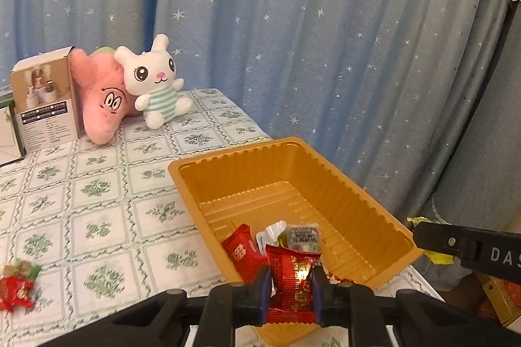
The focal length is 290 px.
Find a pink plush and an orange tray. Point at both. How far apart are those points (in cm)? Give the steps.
Pink plush: pixel (98, 74), depth: about 43.8 cm
Orange tray: pixel (262, 183), depth: about 45.0 cm
Difference in the image plane: about 41.1 cm
Depth difference = 45.0 - 43.8 = 1.2 cm
Straight-line distance = sqrt(difference in the image plane^2 + depth difference^2) = sqrt(41.1^2 + 1.2^2) = 41.1 cm
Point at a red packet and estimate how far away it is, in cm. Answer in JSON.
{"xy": [239, 246], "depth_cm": 31.4}
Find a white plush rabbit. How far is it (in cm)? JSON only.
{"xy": [149, 72], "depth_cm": 46.6}
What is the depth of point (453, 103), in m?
0.998
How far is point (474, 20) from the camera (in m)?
0.767
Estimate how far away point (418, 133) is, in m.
1.059
